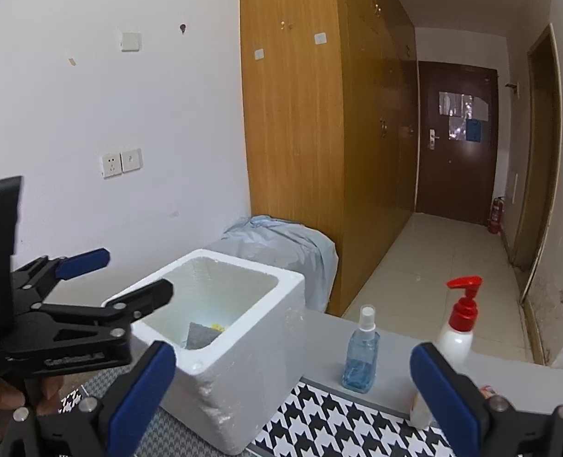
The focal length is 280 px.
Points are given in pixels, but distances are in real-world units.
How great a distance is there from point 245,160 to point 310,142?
1.391 feet

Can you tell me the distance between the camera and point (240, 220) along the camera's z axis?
1635 mm

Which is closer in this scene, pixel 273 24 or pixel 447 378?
pixel 447 378

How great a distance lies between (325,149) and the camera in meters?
1.316

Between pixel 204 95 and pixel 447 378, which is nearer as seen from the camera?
pixel 447 378

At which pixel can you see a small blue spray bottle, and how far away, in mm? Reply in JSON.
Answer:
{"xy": [361, 354], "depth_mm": 303}

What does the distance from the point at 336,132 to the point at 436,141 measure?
254.8 cm

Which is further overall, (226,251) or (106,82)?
(226,251)

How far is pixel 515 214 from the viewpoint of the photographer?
209.2 centimetres

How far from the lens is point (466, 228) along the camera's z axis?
290.6 cm

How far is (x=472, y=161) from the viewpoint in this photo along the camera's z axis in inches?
112.32

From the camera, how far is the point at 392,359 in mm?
368

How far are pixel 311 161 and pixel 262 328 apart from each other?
1.219 m

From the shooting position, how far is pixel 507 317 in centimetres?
137.3

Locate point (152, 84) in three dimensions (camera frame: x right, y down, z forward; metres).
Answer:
(-0.554, -0.636, 1.013)

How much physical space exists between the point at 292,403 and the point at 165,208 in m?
1.084

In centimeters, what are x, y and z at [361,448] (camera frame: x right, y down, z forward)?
(9.0, 24.7, 23.8)

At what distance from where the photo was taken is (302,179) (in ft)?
4.735
